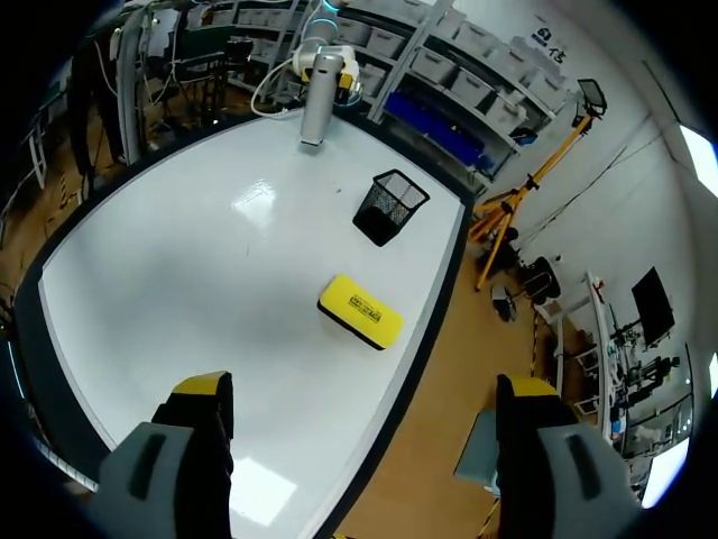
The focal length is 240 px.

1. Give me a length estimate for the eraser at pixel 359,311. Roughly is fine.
It comes to about 11 centimetres.
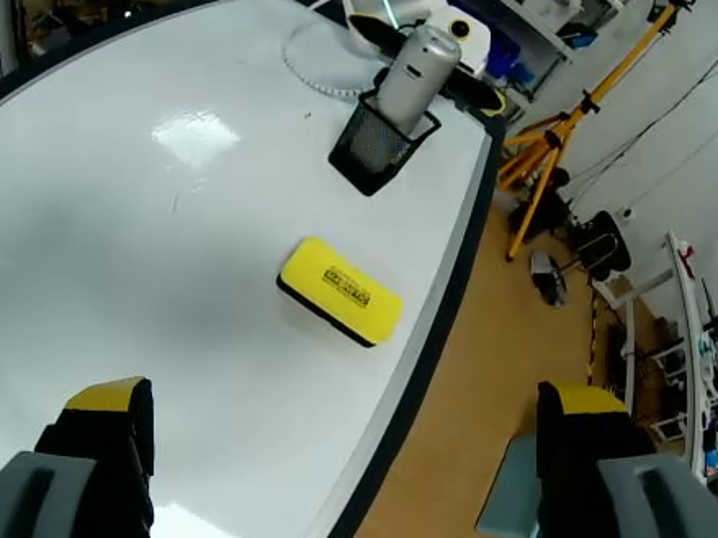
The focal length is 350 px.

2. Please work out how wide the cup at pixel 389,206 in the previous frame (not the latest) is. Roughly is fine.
About 8 centimetres across.
